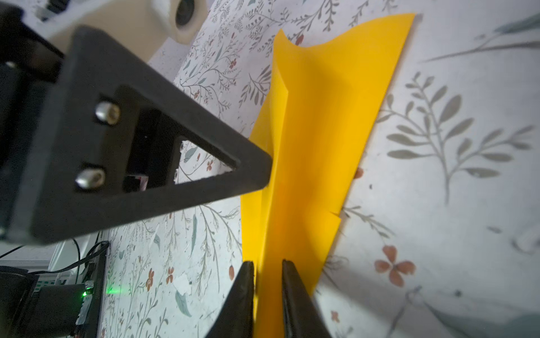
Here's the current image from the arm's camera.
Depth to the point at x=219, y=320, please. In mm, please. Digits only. 60
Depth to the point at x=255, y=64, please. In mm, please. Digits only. 197
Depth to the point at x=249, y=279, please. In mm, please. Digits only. 79
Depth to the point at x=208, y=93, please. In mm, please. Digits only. 261
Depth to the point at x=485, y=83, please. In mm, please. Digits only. 71
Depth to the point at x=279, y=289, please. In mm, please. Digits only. 86
